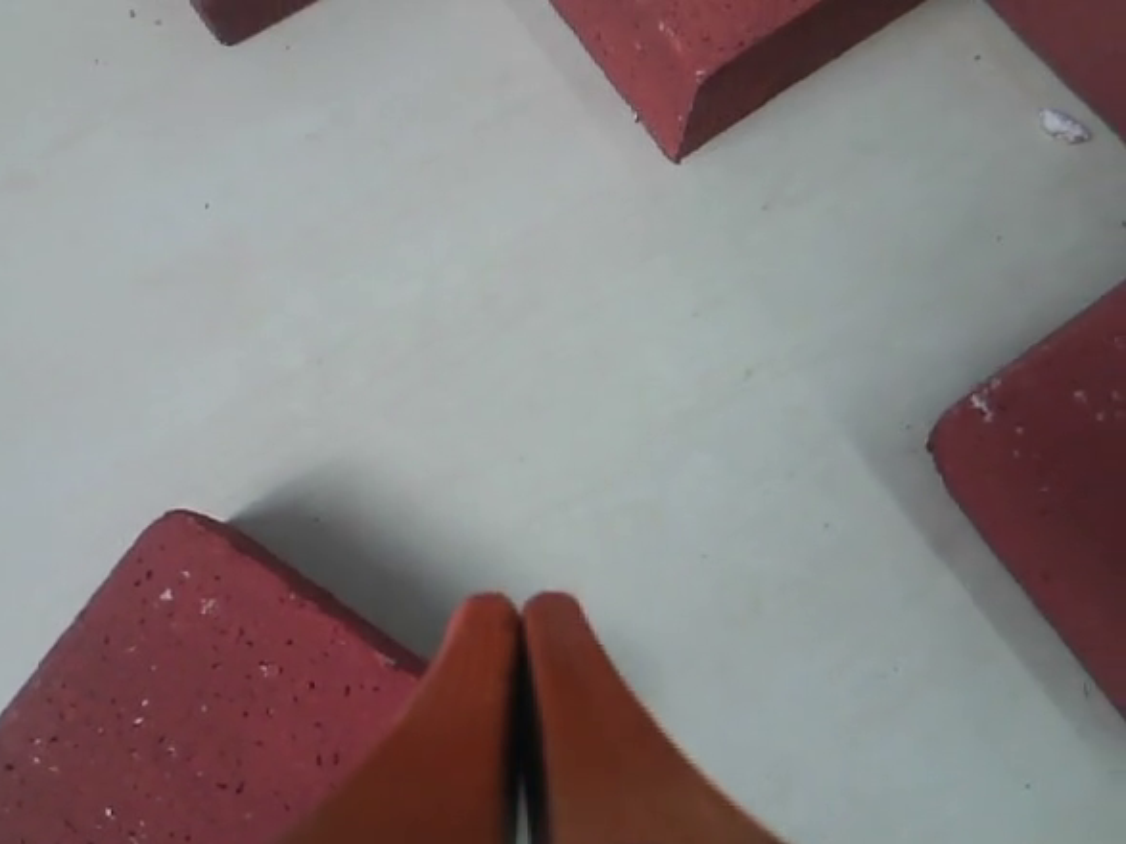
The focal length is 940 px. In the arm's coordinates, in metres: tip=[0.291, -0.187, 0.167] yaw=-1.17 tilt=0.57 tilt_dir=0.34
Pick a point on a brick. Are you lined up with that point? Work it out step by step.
Brick: at (211, 695)
Going straight down, the gripper lands at: (491, 641)
Error right in the image ≈ -0.073 m
Error up in the image ≈ -0.013 m
Image right, in the arm's axes = (cos(yaw), sin(yaw)) = (cos(-1.17), sin(-1.17)) = (0.390, -0.921)
Image up, in the arm's axes = (-sin(yaw), cos(yaw)) = (0.921, 0.390)
Move = error right × image right + error up × image up = -0.073 × (0.390, -0.921) + (-0.013) × (0.921, 0.390) = (-0.040, 0.062) m
Target = tip + move = (0.291, -0.187) + (-0.040, 0.062) = (0.251, -0.125) m
Distance to move = √((-0.040)² + 0.062²) = 0.074 m
Lined up (within 0.02 m)? 0.074 ≥ 0.02, so no
